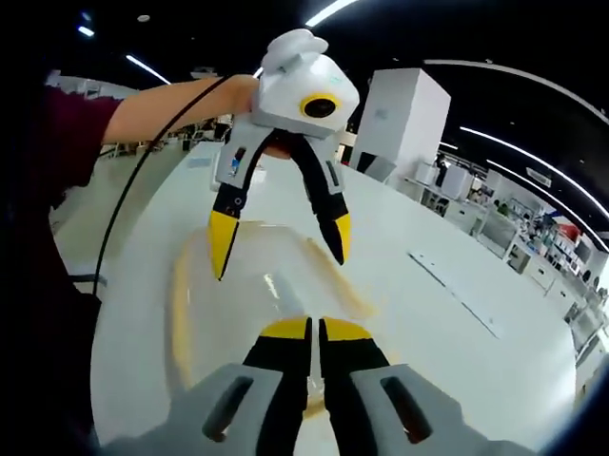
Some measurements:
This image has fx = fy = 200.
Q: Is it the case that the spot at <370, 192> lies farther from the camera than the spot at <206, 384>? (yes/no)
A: yes
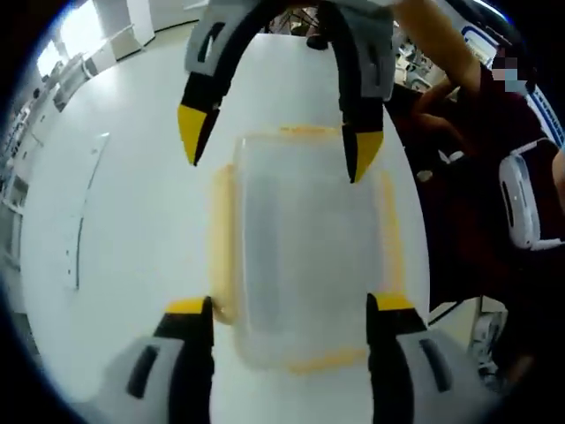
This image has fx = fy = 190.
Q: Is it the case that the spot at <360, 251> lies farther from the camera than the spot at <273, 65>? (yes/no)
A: no
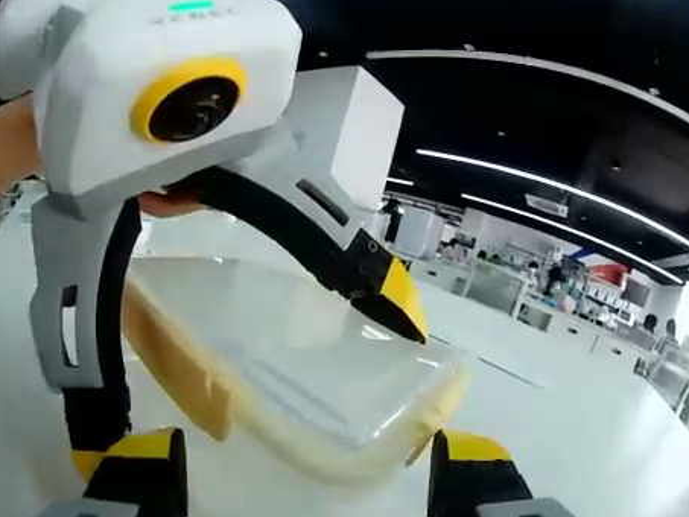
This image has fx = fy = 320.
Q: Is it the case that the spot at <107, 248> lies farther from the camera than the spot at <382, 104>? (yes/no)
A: no
